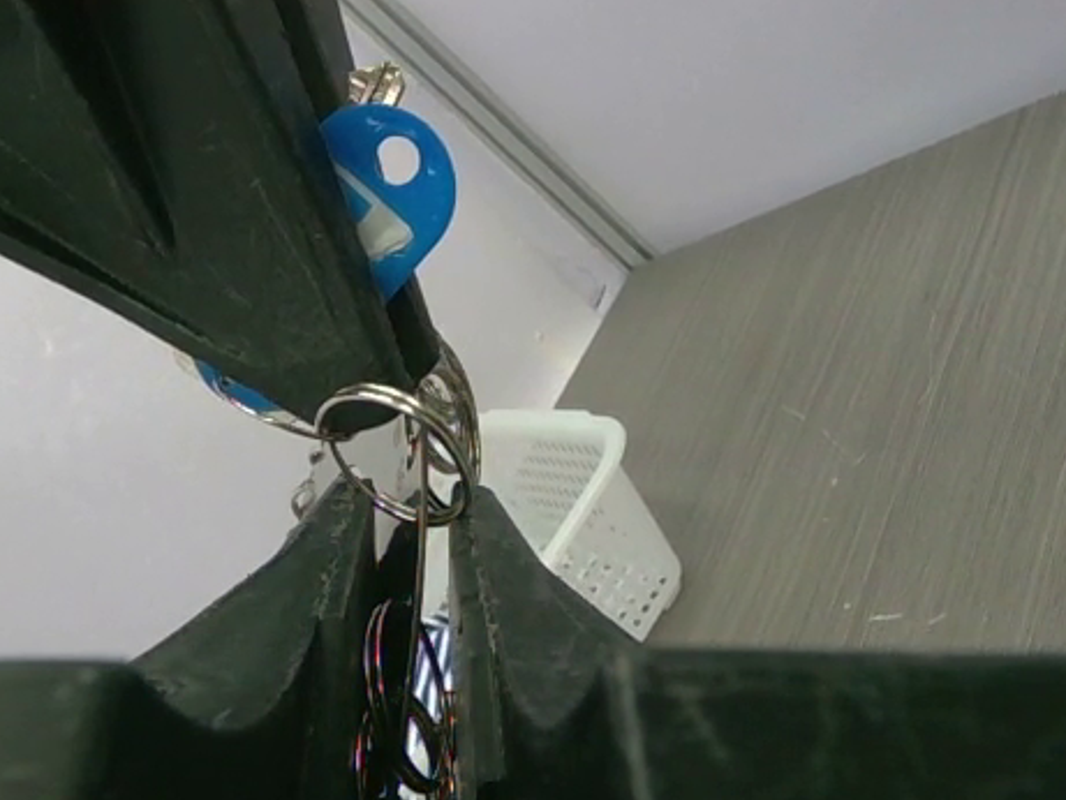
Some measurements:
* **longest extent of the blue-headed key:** 2.0 centimeters
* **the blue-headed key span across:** 1.5 centimeters
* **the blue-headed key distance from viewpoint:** 12.9 centimeters
